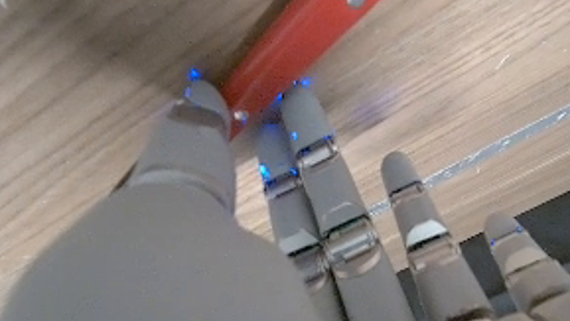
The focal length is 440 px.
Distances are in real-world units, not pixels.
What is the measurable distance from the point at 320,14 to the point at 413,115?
10.4 cm

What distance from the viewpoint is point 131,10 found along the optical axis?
4.74 inches

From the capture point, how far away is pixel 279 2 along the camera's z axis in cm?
13.1

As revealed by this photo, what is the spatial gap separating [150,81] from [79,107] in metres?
0.022

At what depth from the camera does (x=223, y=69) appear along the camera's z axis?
0.146 meters

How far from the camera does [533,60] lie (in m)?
0.206

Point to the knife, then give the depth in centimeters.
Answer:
(316, 14), 12.4 centimeters

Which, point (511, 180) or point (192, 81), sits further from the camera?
point (511, 180)

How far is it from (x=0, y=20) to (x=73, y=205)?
0.279ft

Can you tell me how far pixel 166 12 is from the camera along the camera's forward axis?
0.407ft

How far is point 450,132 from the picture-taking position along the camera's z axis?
0.244 meters

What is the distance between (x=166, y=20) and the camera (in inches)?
4.96

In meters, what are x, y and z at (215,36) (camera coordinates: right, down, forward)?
(-0.018, -0.031, 0.135)

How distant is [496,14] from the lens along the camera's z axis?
0.168m

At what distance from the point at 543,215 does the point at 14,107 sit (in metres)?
0.531

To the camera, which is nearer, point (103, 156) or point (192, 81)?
point (192, 81)

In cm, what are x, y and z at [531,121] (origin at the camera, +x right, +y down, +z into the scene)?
(15.7, -2.3, 26.9)

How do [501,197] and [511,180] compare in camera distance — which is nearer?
[511,180]
